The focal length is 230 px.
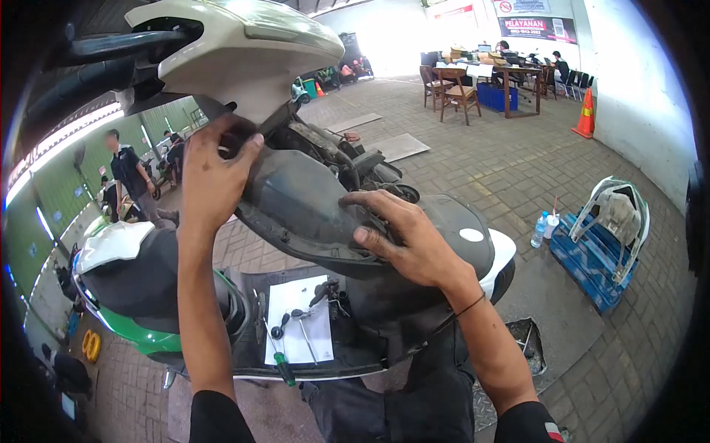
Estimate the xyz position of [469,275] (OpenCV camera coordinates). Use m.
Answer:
(0.136, 0.068, 0.243)

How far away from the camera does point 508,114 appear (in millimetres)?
2449

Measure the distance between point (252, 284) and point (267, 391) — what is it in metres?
0.571

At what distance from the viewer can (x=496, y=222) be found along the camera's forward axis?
1200mm

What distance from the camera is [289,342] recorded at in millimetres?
549

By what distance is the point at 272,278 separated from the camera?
778 mm

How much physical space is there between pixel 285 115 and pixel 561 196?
1.865 meters

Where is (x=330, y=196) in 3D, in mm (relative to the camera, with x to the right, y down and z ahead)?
(-32, -28, 276)

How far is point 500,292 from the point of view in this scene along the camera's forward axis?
68.0 cm

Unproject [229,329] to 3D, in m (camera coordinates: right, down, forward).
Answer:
(-0.403, 0.351, 0.578)

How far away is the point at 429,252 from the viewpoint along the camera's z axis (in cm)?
23.5

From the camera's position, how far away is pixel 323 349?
1.716ft

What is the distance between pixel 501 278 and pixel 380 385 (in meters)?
0.605

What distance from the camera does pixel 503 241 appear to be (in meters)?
0.581

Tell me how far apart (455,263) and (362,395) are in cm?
51.4

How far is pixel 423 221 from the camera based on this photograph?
0.250 metres

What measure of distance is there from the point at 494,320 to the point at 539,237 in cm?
110.7
